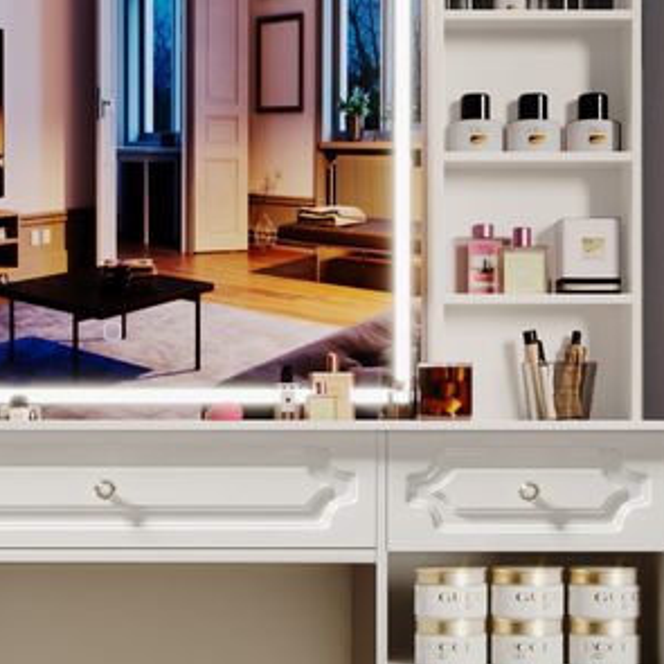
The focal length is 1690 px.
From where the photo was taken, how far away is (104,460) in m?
2.62

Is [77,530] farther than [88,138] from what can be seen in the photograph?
No

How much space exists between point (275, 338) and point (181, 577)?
466mm

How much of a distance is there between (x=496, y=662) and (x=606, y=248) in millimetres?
771

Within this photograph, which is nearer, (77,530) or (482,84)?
(77,530)

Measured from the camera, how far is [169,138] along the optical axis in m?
3.09

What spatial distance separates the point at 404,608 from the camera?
2.97m

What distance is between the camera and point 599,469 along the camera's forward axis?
2.71 m

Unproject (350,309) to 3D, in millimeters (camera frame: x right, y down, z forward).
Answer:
(31, -40, 3072)

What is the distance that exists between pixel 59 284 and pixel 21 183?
0.20m

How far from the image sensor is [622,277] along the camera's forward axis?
3.05 m

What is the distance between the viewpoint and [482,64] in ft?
10.1

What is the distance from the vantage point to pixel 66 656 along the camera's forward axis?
9.92ft

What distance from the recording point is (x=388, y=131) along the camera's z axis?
3068 millimetres

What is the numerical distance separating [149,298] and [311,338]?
306 millimetres

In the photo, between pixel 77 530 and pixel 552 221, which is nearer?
pixel 77 530

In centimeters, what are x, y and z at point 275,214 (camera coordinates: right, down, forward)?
(-10, -21, 309)

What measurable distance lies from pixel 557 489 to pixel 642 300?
541 millimetres

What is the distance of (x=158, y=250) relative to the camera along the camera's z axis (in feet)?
10.2

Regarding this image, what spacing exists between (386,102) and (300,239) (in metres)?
0.29

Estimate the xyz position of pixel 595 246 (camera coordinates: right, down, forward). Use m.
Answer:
(0.46, -0.15, 3.02)
